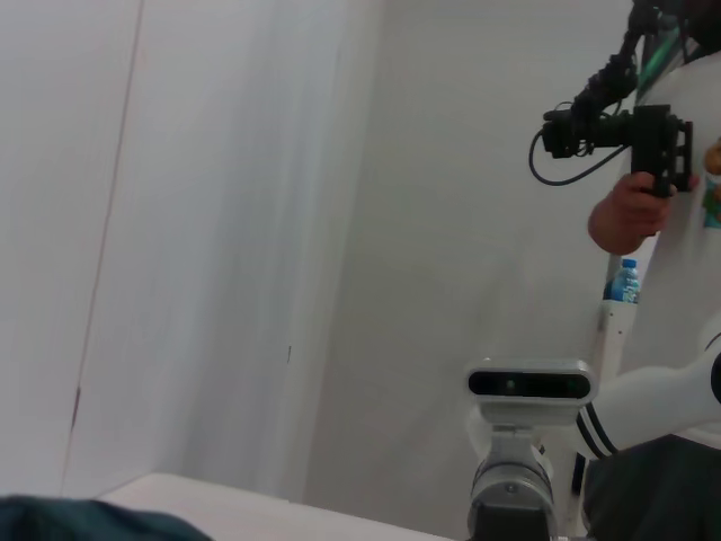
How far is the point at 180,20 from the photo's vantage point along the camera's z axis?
32.38 inches

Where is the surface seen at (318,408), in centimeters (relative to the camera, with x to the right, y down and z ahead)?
(-9.6, 37.1, 188.9)

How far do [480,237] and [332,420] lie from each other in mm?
645

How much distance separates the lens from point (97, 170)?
0.703 m

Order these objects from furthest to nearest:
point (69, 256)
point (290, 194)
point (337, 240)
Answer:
point (337, 240) → point (290, 194) → point (69, 256)

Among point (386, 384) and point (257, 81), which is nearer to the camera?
point (257, 81)

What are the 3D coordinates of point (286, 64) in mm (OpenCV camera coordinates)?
(-116, -365, 1202)

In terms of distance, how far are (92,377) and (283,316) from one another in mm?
678

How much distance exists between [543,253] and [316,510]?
1.149m

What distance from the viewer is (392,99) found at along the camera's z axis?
6.304 feet

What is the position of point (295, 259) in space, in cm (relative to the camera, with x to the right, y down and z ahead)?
(-12.1, -2.9, 143.9)

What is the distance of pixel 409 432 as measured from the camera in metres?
1.858

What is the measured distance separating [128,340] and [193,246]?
0.592 feet

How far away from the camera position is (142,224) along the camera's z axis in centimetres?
80.6

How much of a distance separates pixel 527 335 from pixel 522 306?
0.262ft

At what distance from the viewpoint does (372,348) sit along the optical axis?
1.883m

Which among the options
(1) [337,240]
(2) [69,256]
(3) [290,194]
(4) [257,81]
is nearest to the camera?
(2) [69,256]

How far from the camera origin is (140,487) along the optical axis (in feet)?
2.934

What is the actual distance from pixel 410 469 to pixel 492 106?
3.325 feet

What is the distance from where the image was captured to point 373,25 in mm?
1774

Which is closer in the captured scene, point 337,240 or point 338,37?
point 338,37

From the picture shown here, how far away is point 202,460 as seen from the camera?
1.120 m

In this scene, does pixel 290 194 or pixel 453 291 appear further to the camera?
pixel 453 291
